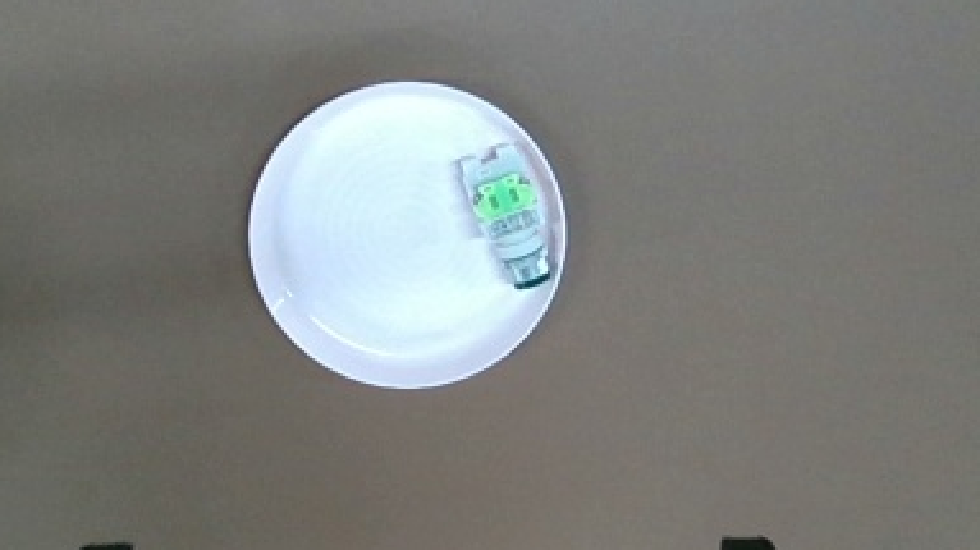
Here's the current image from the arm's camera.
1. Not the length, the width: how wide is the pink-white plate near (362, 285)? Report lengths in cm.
The pink-white plate near (362, 285): about 18.5 centimetres.
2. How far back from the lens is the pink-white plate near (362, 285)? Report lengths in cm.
Maybe 59.3 centimetres.
